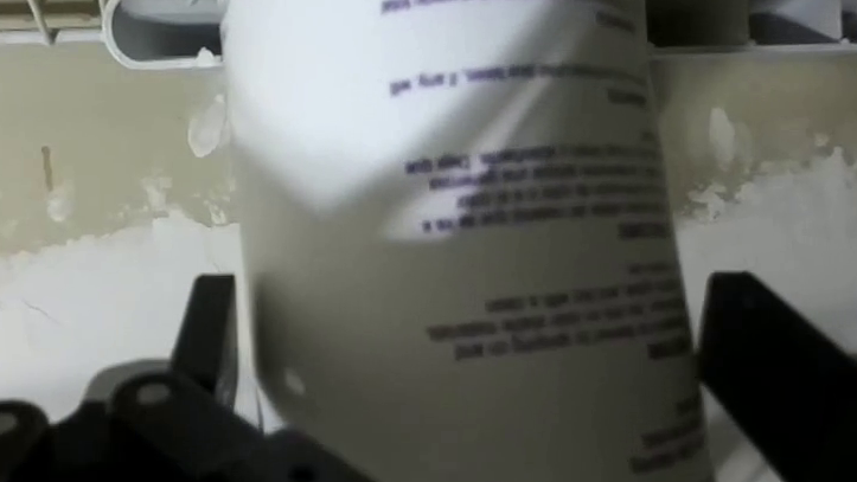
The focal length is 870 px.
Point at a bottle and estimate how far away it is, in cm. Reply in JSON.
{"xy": [472, 333], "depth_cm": 13.1}
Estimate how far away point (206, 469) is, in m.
0.095
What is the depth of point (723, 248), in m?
0.444
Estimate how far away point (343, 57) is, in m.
0.139
